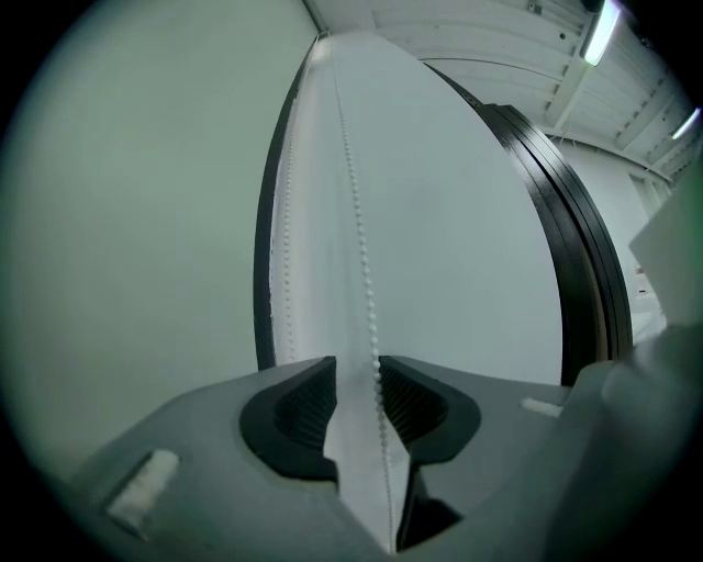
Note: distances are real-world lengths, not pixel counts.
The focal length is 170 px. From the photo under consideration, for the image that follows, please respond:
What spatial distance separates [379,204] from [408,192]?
28mm

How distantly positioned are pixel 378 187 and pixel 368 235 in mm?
49

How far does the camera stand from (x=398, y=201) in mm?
136

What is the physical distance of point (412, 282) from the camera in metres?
0.13

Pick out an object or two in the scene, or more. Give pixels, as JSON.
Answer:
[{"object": "thin white beaded pull chain", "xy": [359, 218]}]

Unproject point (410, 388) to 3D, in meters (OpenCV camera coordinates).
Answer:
(0.029, 0.056, 0.072)

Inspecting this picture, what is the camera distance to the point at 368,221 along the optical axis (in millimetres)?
139

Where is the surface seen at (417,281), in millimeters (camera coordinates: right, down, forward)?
(52, 3, 127)

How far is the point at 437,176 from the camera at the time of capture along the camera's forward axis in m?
0.13

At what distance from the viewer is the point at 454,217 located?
0.413 feet

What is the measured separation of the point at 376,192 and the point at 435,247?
0.07 metres

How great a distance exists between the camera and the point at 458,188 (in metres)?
0.12

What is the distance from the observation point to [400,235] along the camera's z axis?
133mm

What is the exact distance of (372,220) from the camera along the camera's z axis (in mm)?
139
